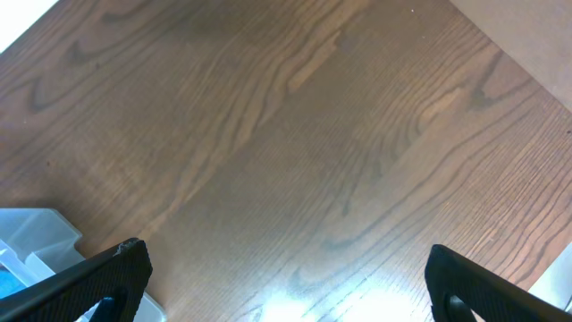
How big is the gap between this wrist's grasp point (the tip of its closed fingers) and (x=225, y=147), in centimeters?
34.4

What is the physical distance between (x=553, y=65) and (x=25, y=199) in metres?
0.814

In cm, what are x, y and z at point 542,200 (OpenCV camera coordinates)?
(38.8, 6.1, 43.0)

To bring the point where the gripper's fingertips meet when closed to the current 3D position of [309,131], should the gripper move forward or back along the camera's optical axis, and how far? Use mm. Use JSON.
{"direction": "forward", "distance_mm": 333}

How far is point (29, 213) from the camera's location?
0.370 meters

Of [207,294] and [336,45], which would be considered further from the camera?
[336,45]

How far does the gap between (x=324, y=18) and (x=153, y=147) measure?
321 mm

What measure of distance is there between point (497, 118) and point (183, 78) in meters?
0.477

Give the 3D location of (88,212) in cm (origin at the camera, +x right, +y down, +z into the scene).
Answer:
(-28.1, 7.6, 41.5)

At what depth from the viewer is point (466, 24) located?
44.4 cm

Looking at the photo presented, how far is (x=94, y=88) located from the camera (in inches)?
16.76

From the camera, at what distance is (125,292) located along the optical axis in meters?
0.084

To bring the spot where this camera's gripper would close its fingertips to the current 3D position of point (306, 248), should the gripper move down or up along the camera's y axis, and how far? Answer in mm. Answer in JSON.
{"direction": "down", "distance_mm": 92}

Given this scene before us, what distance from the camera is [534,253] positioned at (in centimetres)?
42.5

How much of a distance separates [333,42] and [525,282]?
45.3 centimetres

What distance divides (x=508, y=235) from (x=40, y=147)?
70.0cm

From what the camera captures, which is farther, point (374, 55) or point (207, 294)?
point (374, 55)

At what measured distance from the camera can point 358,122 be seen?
16.95 inches

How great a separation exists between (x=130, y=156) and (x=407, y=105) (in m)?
0.418

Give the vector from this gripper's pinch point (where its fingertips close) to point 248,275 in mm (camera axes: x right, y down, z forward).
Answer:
(-49, 130, 319)

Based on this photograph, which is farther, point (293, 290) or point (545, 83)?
point (545, 83)

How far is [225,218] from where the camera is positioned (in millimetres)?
418

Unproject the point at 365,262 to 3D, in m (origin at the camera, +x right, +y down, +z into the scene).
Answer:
(0.120, 0.149, 0.418)

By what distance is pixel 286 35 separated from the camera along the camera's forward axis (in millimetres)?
437

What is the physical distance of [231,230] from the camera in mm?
417
